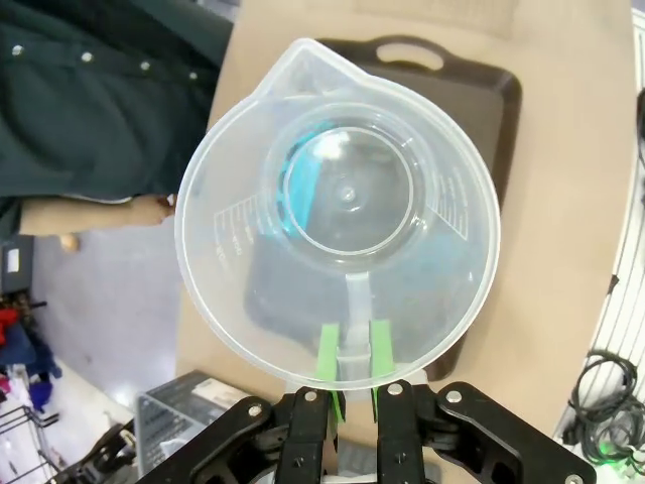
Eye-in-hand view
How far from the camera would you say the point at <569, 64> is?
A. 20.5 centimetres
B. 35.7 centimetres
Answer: B. 35.7 centimetres
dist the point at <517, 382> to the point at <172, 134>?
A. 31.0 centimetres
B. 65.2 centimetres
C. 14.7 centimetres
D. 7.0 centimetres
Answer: B. 65.2 centimetres
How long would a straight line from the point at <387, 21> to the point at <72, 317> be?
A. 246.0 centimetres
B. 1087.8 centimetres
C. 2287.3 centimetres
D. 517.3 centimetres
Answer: A. 246.0 centimetres
